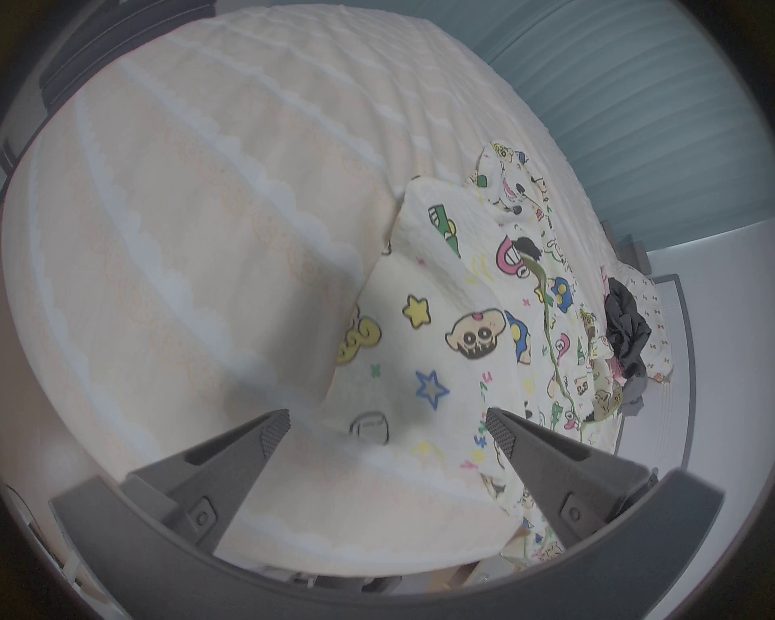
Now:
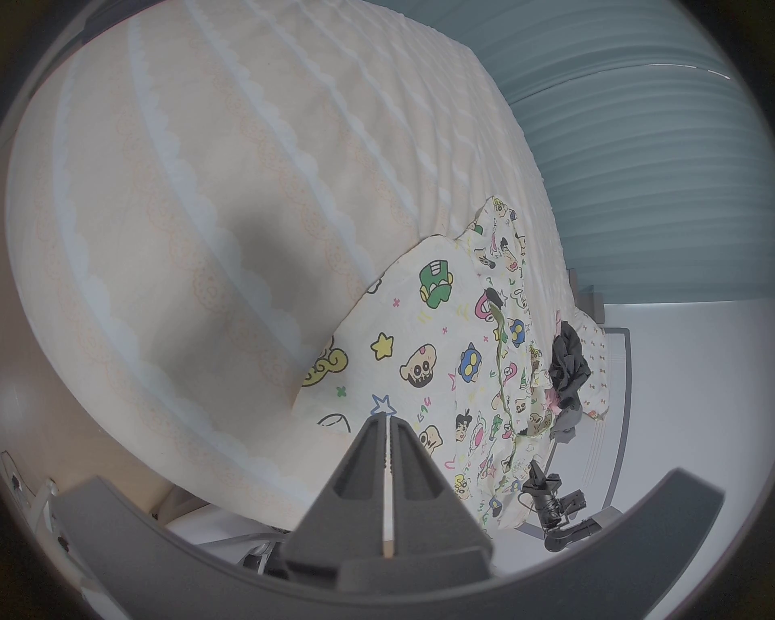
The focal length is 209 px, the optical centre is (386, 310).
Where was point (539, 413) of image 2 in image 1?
[605, 389]
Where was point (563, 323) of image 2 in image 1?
[610, 280]
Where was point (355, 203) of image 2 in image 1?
[292, 167]
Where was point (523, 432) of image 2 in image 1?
[590, 418]
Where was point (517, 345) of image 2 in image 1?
[565, 310]
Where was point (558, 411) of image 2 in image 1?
[623, 381]
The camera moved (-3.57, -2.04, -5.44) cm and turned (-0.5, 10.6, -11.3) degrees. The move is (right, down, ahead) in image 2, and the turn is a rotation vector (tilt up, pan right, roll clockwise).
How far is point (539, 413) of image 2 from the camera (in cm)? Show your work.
In image 1: (605, 389)
Lens distortion: too large to triangulate
Estimated depth ≈ 39.7 cm
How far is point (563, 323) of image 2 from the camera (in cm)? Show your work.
In image 1: (610, 280)
Lens distortion: too large to triangulate
Estimated depth ≈ 75.9 cm
